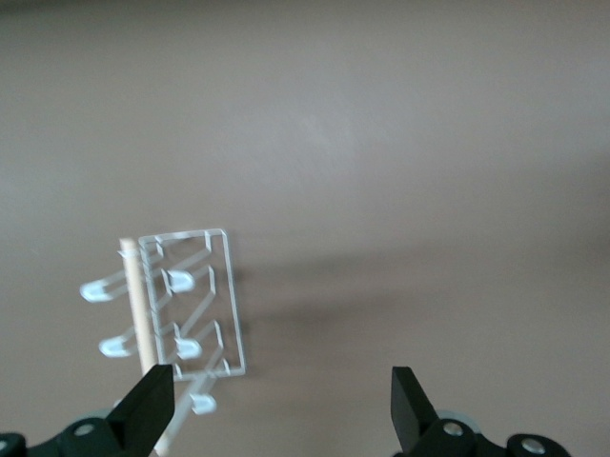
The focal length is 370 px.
Prompt: Find a rack and give the pixel.
Response: <192, 306>

